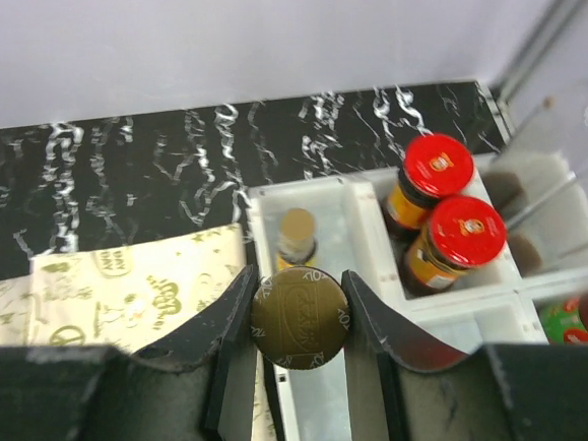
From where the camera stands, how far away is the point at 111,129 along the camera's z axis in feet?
1.772

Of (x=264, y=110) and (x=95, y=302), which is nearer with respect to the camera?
(x=95, y=302)

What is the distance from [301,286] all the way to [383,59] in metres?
0.496

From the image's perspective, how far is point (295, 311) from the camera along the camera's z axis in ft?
0.351

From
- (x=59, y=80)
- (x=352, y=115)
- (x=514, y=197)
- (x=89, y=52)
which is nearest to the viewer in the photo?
(x=514, y=197)

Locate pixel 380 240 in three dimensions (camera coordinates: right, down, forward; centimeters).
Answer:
(8.7, 2.0, 39.6)

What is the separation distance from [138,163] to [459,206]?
39.2 cm

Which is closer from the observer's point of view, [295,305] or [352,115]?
[295,305]

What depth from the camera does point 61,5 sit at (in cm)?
39.9

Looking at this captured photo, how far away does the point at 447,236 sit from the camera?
13.15 inches

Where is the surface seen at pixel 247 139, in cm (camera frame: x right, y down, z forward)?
(-6.2, -10.8, 53.8)

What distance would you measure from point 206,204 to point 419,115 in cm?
32.2

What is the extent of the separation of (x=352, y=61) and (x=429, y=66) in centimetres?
11.7

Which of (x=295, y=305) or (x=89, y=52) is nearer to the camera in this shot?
(x=295, y=305)

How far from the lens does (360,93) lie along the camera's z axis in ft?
1.885

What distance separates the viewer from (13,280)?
42.3 cm

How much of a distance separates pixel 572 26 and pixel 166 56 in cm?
50.0

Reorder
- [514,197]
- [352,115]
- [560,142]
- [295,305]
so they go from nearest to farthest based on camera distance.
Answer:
[295,305] → [560,142] → [514,197] → [352,115]

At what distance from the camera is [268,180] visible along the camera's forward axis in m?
0.512

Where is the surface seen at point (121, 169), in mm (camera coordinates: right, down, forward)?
(-220, -65, 515)

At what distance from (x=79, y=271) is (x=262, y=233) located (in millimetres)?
204

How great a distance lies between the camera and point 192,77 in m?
0.510

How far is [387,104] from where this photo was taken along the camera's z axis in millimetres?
569
